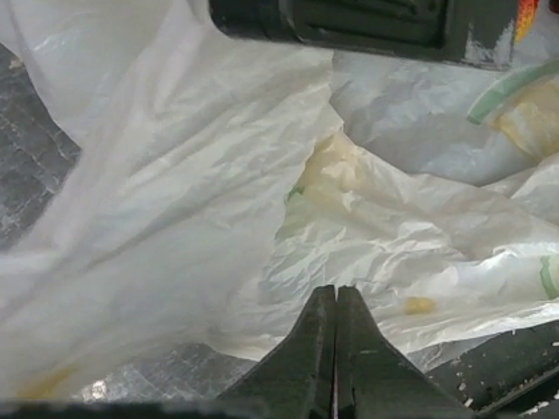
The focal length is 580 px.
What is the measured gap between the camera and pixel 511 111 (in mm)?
225

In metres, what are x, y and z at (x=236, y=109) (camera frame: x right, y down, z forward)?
(-0.011, -0.025, 0.150)

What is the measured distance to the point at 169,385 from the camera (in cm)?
20.5

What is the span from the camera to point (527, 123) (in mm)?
223

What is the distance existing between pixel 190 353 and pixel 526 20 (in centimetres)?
17.4

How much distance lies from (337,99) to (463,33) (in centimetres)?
9.2

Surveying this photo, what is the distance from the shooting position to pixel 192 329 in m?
0.178

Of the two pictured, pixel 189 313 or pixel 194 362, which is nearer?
pixel 189 313

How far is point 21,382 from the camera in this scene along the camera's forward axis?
0.598 feet

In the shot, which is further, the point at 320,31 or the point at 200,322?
the point at 200,322

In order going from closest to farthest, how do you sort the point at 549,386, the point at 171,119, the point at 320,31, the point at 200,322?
the point at 320,31 < the point at 171,119 < the point at 200,322 < the point at 549,386

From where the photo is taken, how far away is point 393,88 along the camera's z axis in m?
0.223

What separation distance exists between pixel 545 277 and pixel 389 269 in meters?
0.050

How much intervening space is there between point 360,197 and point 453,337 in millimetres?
53

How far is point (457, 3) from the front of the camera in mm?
112

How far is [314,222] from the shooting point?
176 mm

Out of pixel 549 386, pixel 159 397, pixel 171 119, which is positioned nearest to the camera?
pixel 171 119

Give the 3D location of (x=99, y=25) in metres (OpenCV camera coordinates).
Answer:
(-0.050, -0.052, 0.171)

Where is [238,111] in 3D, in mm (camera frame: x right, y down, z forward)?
(-10, -25, 151)

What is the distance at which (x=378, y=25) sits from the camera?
3.76 inches

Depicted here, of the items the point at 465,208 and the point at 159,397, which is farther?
the point at 159,397

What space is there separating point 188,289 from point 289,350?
0.233ft

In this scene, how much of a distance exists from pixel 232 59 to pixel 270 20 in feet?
0.213
